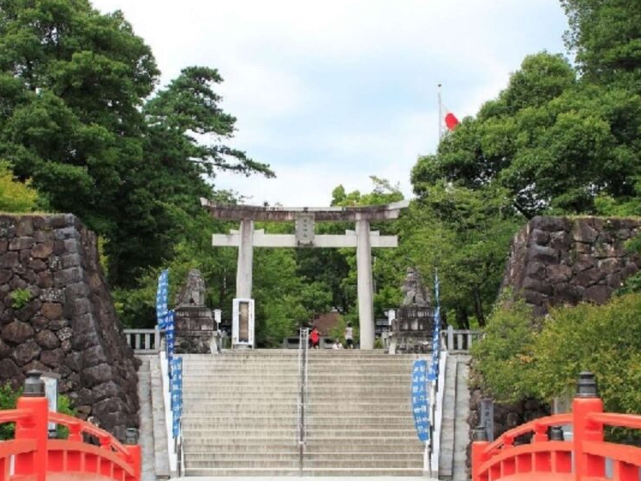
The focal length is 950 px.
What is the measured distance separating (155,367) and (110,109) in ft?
29.3

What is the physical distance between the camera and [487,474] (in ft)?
34.6

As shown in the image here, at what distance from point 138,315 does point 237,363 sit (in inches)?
357

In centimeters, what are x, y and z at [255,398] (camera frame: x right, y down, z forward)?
(-124, 303, 1821)

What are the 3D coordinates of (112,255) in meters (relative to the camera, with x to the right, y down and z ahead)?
(-5.88, 0.41, 26.69)

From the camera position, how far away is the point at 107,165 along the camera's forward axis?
24.2m

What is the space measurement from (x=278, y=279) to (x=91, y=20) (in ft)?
42.7

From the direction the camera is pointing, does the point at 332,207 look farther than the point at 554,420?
Yes

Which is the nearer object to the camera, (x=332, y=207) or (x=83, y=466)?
(x=83, y=466)

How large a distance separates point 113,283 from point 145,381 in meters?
9.29

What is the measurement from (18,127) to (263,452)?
10.9 meters

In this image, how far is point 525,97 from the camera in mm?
28231

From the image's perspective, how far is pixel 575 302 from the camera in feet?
59.5

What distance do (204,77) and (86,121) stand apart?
37.4 ft

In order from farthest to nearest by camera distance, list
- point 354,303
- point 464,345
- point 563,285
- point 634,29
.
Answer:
point 354,303 > point 634,29 > point 464,345 > point 563,285

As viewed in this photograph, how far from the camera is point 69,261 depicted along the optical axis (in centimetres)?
1707

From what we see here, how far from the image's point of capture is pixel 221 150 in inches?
1379

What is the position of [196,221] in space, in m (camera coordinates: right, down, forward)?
(-3.91, -0.59, 29.83)

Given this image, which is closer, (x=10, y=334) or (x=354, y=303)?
(x=10, y=334)

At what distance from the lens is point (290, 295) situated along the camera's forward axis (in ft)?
125

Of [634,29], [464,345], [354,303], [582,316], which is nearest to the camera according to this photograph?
[582,316]

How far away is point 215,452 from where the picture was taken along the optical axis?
16.2 meters

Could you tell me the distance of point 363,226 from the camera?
78.5 feet
